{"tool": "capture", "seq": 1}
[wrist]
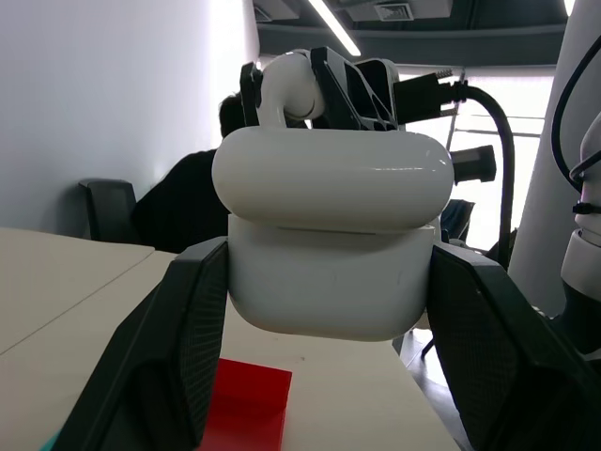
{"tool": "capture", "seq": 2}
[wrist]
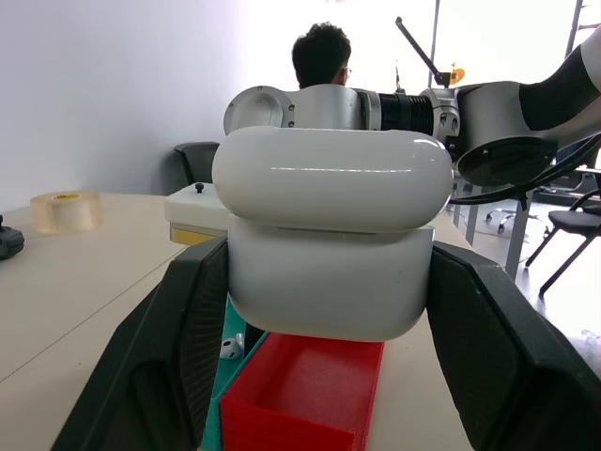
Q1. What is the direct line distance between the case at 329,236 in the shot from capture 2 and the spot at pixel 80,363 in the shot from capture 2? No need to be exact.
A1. It's about 335 mm.

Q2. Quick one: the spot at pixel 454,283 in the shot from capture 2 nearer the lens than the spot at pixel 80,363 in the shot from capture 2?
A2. yes

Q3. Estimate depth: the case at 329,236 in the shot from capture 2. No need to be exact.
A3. The camera is 88 mm from the case at 329,236 in the shot from capture 2.

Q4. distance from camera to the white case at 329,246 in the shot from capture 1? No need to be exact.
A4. It's roughly 88 mm from the lens.

